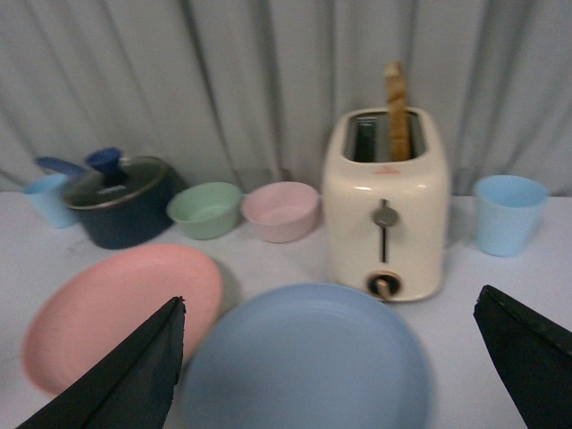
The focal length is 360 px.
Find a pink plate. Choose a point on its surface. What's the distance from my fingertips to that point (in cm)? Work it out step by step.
Where the fingertips would meet: at (314, 298), depth ≈ 10.0 cm
Pink plate: at (124, 298), depth ≈ 47.5 cm
Ahead = object depth − fingertip depth = 47.5 − 10.0 = 37.5 cm
Right of the fingertips ≈ -22.5 cm
Down from the fingertips ≈ 8.5 cm
Straight-line distance = √(ahead² + right² + down²) = √(37.5² + (-22.5)² + 8.5²) = 44.6 cm
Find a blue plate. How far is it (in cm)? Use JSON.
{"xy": [309, 357], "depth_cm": 36.7}
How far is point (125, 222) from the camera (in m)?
0.55
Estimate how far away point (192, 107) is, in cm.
55.3
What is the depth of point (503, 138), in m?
0.47
